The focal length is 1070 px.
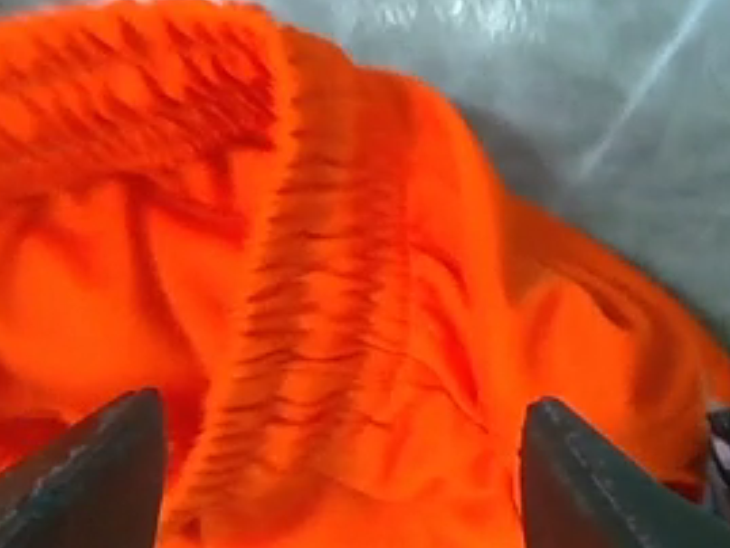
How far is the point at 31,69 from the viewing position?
21.6 centimetres

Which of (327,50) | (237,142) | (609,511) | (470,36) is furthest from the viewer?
(470,36)

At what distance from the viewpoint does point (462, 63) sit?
0.28 metres

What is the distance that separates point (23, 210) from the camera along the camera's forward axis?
9.75 inches

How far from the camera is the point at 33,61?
0.21 metres

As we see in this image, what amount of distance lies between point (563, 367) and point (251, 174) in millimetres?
86

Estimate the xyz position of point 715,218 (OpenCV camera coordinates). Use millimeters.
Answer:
(88, -14, 267)

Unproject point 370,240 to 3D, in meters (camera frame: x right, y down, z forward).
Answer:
(0.001, -0.007, 0.226)

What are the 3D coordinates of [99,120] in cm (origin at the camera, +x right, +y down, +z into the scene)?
(-5.7, -3.3, 22.9)

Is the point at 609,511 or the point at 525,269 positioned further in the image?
the point at 525,269

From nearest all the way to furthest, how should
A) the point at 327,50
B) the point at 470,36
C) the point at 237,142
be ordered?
the point at 327,50
the point at 237,142
the point at 470,36

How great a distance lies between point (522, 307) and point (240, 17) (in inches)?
3.18

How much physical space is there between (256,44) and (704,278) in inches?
5.15

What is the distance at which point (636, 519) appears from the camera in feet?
0.32

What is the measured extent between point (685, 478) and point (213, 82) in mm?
129

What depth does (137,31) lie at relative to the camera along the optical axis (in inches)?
8.34

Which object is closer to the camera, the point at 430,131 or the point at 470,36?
the point at 430,131

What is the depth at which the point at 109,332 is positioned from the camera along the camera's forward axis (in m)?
0.24

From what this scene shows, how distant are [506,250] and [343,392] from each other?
0.154 feet

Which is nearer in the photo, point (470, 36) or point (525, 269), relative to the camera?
point (525, 269)

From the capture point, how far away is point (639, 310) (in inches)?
9.25

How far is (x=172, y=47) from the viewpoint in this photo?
0.21 m

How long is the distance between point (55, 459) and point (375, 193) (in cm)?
12.2
